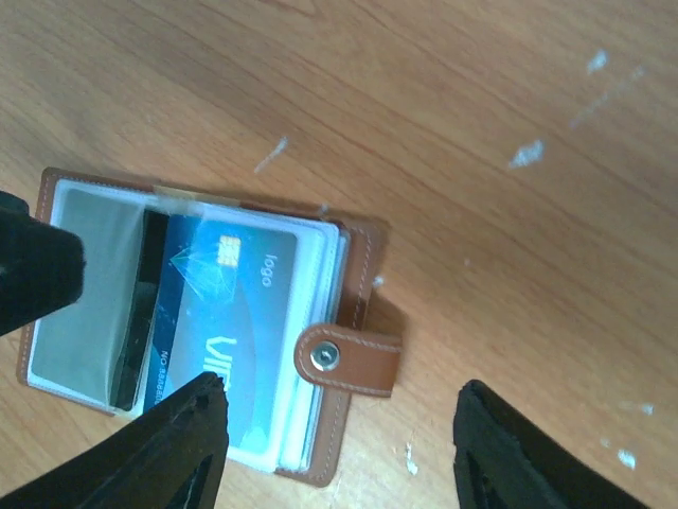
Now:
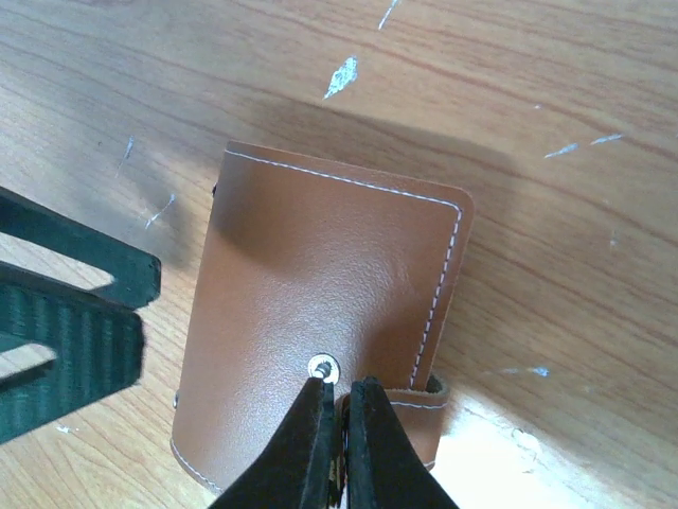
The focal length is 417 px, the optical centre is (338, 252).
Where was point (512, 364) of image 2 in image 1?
[627, 403]
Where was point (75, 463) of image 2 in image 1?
hidden
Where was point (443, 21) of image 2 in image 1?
[624, 139]
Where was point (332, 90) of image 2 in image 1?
[517, 161]
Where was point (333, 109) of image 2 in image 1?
[515, 177]
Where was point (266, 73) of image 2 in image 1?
[455, 128]
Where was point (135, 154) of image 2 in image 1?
[285, 156]
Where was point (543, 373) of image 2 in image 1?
[651, 414]
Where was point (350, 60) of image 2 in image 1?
[537, 143]
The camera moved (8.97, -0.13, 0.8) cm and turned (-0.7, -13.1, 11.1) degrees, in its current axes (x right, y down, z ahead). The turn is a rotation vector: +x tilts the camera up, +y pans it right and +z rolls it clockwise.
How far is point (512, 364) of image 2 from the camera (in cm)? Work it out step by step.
In image 1: (627, 403)
Lens distortion: small
Without the rotation = (627, 403) rotated by (0.7, 13.1, -11.1) degrees = (828, 349)
Disparity in x = 828 - 512 = 316 px
Pixels from centre = 828 - 338 = 490 px
Depth = (focal length * move right - pixels from centre * move ahead) / disparity = (417 * 8.97 - 490 * 0.8) / 316 = (3740.49 - 392) / 316 = 3348.49 / 316 = 10.6 cm
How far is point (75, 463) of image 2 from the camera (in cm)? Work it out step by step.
In image 1: hidden, so can't triangulate
Depth ~ 19.3 cm
